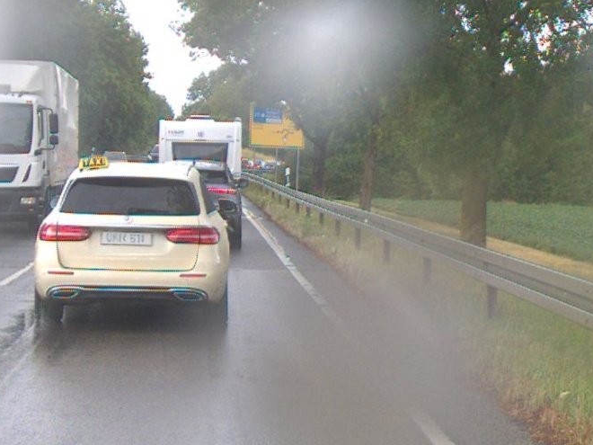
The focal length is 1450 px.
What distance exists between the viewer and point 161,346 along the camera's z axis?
12.5 meters

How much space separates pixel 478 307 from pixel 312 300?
8.09ft

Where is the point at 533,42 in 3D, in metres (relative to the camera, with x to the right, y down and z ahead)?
(4.42, -3.19, 27.14)

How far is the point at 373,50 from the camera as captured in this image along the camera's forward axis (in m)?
30.3

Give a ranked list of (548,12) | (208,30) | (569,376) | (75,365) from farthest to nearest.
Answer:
(208,30) → (548,12) → (75,365) → (569,376)

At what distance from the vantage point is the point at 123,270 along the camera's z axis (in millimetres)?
12743

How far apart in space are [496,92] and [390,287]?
1196 cm

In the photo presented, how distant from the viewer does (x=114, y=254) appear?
12748mm

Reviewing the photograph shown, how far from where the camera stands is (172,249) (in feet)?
41.7

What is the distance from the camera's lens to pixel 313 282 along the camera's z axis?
18.9m

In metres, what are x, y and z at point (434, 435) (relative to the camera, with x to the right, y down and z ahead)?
(0.78, 1.15, 8.30)

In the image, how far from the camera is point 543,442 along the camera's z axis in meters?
8.22

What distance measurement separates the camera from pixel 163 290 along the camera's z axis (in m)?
12.8

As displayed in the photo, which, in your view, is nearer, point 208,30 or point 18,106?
point 18,106

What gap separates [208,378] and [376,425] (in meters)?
2.04

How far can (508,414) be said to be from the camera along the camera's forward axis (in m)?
9.03

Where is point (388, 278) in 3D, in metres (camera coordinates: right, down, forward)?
(1.12, 0.64, 17.70)

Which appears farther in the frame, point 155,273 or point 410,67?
point 410,67

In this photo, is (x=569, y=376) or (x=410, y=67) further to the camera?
(x=410, y=67)

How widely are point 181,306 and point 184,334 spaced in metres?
0.29

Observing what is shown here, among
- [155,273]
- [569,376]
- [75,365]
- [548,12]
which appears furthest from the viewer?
[548,12]

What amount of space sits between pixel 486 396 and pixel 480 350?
67.4 inches

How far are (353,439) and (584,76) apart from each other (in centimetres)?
1929
